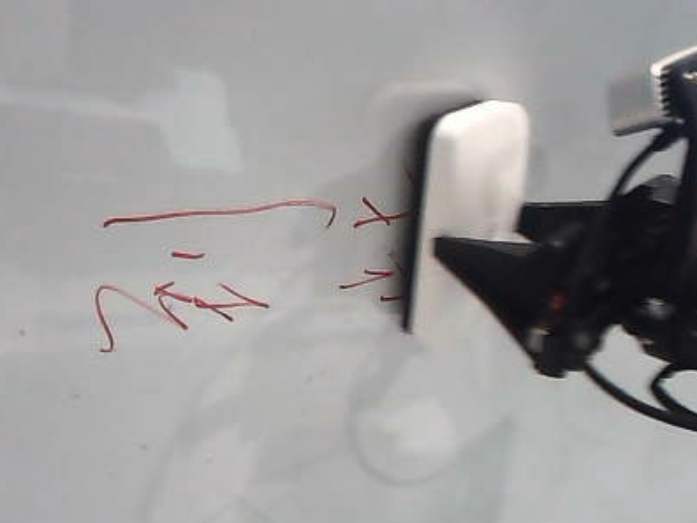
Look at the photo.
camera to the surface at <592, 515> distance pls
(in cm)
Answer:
66.5 cm
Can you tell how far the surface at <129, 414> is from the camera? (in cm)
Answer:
37.7 cm
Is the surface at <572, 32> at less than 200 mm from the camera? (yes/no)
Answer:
no
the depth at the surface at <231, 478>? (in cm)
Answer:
42.9 cm
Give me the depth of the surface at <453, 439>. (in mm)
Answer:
520 mm
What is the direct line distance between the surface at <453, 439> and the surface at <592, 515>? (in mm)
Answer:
222 mm
